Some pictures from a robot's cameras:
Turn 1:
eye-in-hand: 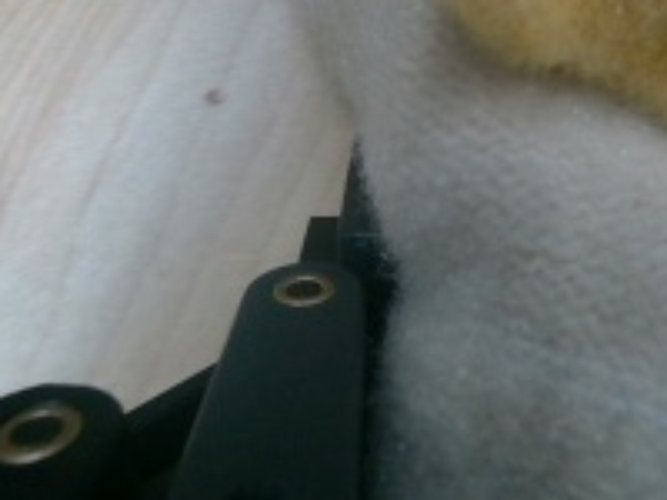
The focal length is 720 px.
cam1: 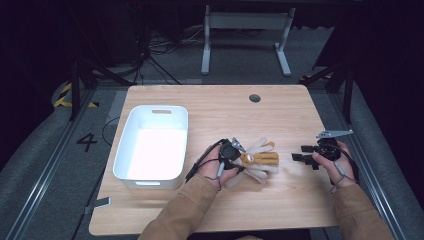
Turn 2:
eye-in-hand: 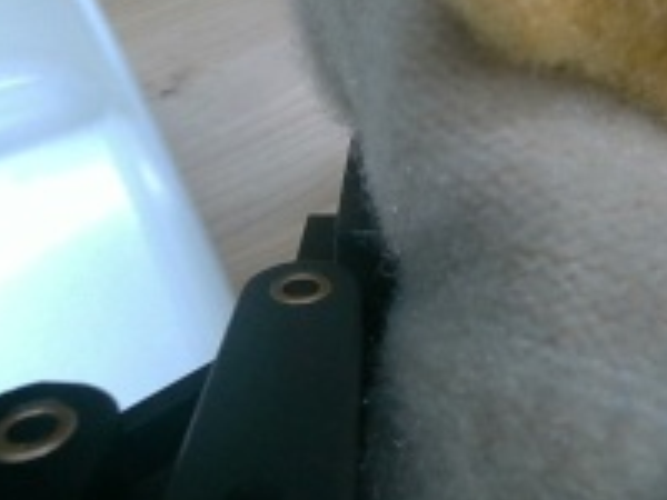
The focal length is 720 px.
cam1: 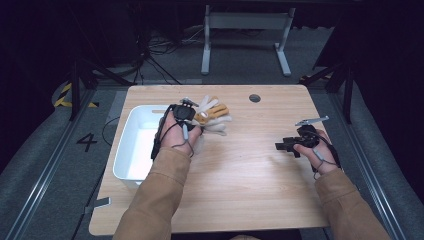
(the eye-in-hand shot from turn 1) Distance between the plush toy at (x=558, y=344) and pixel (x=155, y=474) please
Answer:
4.0 cm.
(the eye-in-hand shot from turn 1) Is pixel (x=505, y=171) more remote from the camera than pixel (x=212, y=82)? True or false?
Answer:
False.
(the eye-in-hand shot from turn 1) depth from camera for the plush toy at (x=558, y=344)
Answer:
6.6 cm.
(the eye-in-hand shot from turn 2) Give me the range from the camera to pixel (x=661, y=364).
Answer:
6.4 cm.
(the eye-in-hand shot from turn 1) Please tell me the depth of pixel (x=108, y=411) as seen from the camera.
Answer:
6.9 cm.
